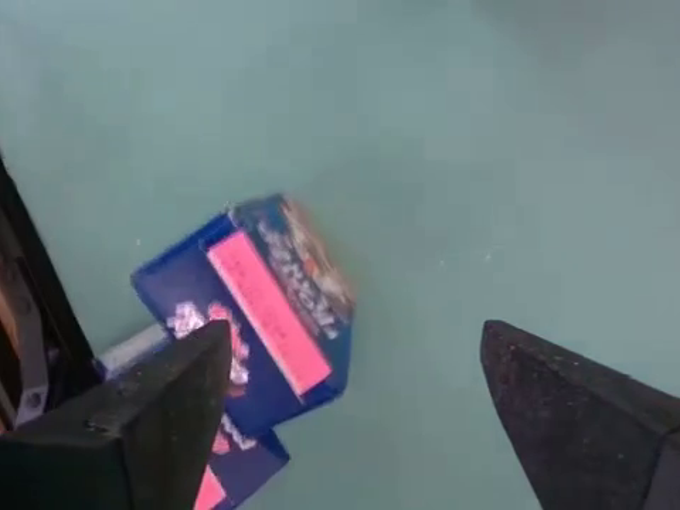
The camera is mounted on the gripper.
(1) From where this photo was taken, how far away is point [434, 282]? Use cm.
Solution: 26.5 cm
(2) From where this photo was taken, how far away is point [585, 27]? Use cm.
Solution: 23.2 cm
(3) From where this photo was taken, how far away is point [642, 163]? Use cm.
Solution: 24.4 cm
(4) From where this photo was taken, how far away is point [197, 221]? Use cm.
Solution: 26.5 cm
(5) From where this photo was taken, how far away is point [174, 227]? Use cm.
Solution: 26.6 cm
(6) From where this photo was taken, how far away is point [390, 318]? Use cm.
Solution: 27.1 cm
